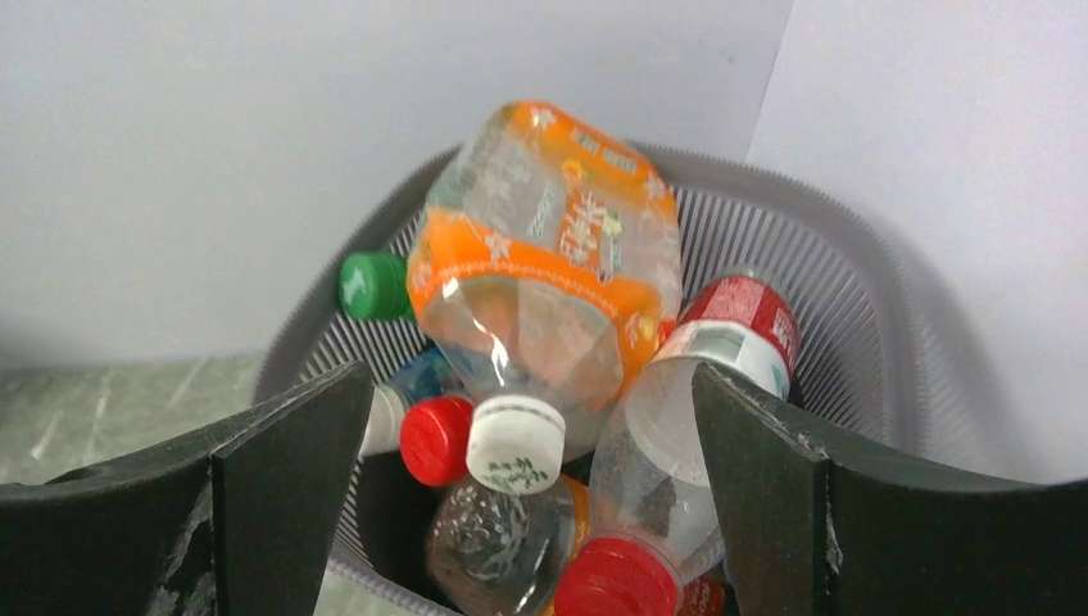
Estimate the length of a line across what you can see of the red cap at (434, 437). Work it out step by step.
Real size: about 3.2 cm
Opposite edges: (431, 485), (438, 398)
Apparent size = sqrt((438 - 431)^2 + (485 - 398)^2) = 87 px
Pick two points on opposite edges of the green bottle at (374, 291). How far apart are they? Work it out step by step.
Real size: about 2.9 cm
Opposite edges: (373, 253), (376, 318)
Apparent size = sqrt((376 - 373)^2 + (318 - 253)^2) = 65 px
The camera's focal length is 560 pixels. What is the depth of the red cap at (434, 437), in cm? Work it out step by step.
Depth = focal length * real size / apparent size = 560 * 3.2 / 87 = 20.6 cm
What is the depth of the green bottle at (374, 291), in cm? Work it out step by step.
Depth = focal length * real size / apparent size = 560 * 2.9 / 65 = 25.0 cm
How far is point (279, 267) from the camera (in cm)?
51.3
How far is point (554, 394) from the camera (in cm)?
18.8
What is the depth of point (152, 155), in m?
0.420
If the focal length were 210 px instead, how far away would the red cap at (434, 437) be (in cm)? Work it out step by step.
Depth = focal length * real size / apparent size = 210 * 3.2 / 87 = 7.7 cm
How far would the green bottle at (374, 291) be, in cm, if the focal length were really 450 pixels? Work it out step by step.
Depth = focal length * real size / apparent size = 450 * 2.9 / 65 = 20.1 cm
